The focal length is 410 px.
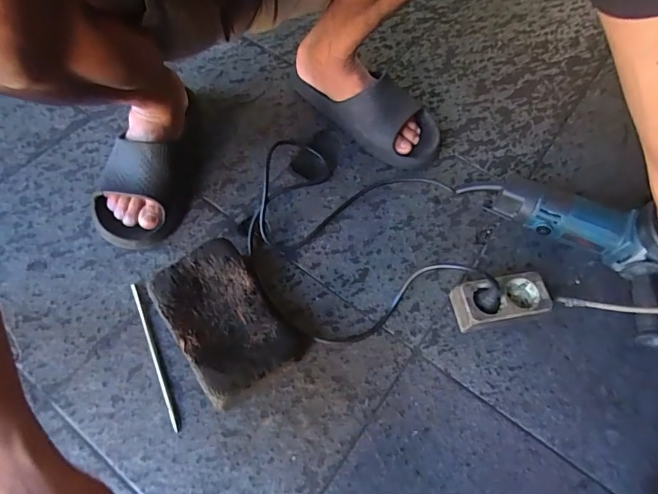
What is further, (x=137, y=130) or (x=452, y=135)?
(x=452, y=135)

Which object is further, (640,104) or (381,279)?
(381,279)

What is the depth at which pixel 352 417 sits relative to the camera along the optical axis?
1.520 feet

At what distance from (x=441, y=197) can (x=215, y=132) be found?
0.363 metres

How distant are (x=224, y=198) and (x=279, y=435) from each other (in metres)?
0.323

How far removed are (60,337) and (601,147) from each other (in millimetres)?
810

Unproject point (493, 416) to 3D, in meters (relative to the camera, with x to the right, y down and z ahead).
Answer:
(0.187, 0.193, 0.472)

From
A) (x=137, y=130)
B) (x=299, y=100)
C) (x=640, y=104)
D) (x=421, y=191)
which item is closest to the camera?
(x=640, y=104)

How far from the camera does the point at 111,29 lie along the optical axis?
0.303 meters

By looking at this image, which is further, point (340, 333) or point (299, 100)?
point (299, 100)

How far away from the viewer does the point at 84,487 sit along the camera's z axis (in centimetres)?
24.7

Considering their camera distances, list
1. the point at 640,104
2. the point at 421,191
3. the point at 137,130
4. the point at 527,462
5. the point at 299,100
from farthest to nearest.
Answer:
the point at 299,100 → the point at 421,191 → the point at 137,130 → the point at 527,462 → the point at 640,104

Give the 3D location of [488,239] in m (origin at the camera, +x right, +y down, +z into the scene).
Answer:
(0.223, -0.010, 0.579)

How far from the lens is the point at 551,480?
0.443 meters

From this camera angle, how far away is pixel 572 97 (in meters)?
0.699

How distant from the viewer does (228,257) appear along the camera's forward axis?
49.2cm

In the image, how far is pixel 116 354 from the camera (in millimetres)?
484

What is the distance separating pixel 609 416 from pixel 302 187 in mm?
470

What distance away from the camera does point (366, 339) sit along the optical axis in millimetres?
506

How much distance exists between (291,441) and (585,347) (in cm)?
36.7

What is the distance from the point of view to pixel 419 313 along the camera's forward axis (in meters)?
0.523

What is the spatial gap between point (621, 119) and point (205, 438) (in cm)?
76.8

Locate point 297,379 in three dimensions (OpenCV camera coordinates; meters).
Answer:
(-0.037, 0.153, 0.480)
